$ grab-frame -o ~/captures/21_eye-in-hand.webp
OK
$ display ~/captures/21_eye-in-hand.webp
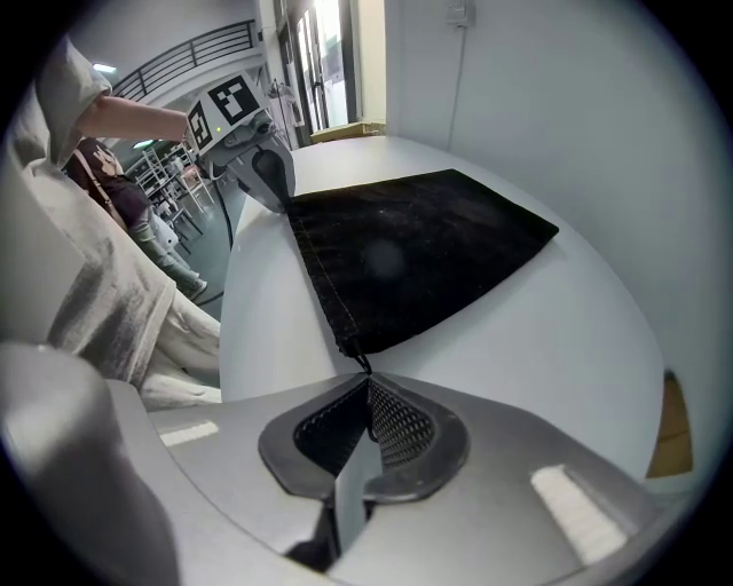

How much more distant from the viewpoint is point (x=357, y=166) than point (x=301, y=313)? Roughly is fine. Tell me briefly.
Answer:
Looks like 21 centimetres.
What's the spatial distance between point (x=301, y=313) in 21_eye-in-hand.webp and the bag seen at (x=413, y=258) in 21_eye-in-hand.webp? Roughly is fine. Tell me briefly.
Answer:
Looks like 12 centimetres.
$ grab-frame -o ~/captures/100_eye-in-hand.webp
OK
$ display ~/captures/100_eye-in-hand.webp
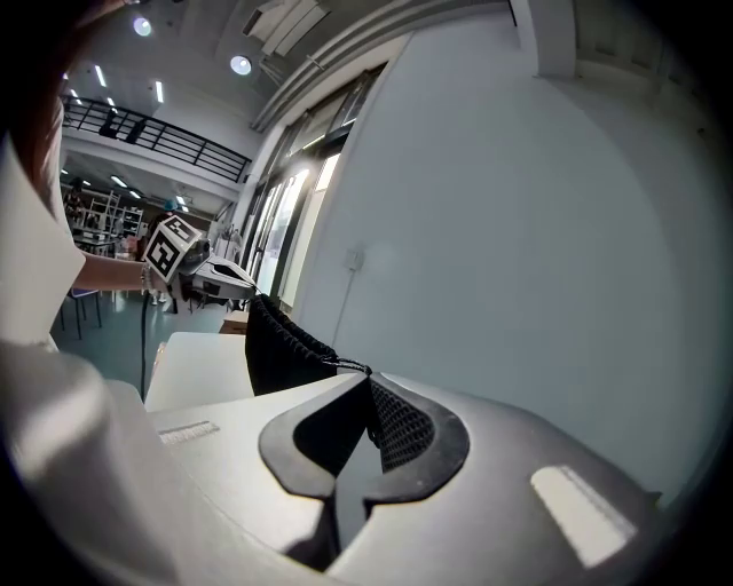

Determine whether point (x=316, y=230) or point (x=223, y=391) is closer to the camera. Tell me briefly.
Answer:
That's point (x=223, y=391).
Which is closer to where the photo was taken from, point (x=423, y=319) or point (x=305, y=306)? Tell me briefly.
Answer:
It's point (x=423, y=319).
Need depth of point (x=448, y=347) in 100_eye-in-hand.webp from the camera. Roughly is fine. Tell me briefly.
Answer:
It's about 49 centimetres away.
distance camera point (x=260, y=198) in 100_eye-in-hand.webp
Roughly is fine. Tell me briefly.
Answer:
Somewhere near 297 centimetres.
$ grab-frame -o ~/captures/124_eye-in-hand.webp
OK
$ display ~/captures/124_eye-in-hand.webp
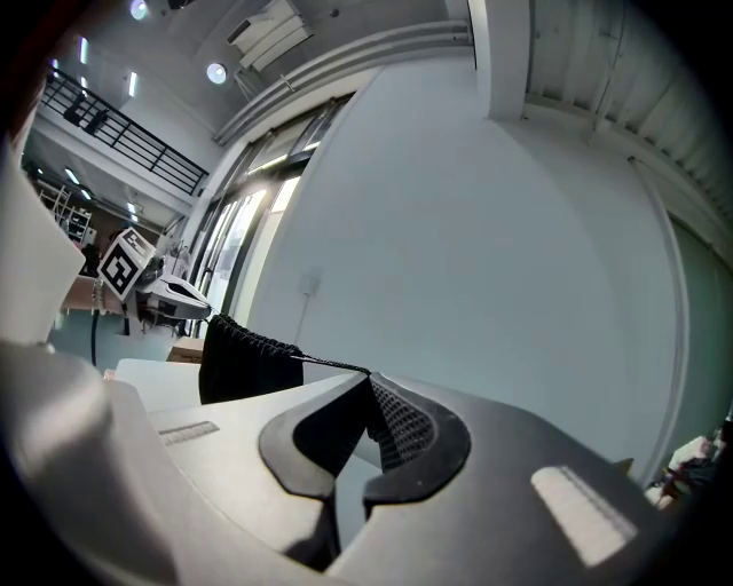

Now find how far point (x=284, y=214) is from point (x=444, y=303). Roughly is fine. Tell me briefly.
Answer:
Somewhere around 103 centimetres.
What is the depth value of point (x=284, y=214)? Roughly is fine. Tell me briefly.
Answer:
Approximately 98 centimetres.
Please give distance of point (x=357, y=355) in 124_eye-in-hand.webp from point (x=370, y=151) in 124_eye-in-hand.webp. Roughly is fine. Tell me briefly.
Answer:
The distance is about 109 centimetres.
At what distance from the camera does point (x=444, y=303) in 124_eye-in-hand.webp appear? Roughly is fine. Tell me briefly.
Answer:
Estimated at 55 centimetres.
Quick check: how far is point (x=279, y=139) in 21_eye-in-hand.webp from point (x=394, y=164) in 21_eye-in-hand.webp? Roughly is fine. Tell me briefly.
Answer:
Roughly 27 centimetres in a straight line.
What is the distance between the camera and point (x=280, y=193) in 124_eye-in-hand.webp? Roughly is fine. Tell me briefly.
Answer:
176 centimetres, roughly.
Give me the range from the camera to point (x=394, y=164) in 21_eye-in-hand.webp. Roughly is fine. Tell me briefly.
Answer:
Roughly 36 centimetres.
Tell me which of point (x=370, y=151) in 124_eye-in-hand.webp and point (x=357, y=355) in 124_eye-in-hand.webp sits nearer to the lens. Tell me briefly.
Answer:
Point (x=357, y=355) in 124_eye-in-hand.webp, it seems.
